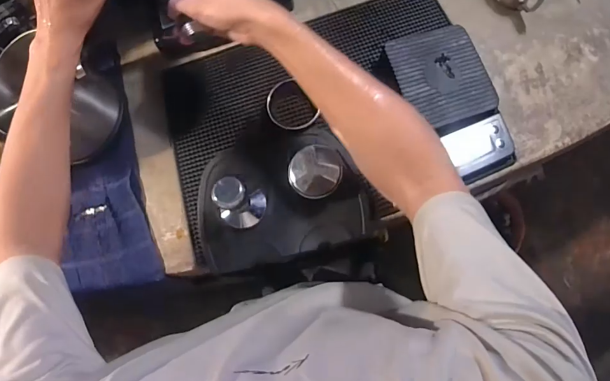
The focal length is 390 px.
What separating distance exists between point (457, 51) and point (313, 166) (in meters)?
0.25

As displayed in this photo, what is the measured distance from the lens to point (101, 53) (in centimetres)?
55.4

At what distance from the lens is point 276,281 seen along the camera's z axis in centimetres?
132.0

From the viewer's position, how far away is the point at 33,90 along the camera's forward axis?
30.0 cm

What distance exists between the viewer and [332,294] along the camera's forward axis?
438 millimetres

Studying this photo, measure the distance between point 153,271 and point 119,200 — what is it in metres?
0.11

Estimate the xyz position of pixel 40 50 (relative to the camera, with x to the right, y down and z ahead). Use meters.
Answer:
(-0.255, -0.135, 0.301)

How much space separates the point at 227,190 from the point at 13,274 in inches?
9.15

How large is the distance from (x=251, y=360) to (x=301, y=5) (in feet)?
1.59

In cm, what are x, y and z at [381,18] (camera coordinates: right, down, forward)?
(12.3, -23.9, 52.6)

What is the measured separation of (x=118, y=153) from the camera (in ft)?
1.73

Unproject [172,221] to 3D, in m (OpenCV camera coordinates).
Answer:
(-0.174, 0.044, 0.501)

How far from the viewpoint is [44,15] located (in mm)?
296

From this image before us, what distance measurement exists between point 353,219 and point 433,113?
0.529 feet

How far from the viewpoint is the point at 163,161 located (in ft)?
1.72

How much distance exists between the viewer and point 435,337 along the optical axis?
24.4cm

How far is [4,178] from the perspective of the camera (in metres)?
0.29

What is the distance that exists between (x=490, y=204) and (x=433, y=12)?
3.045 feet
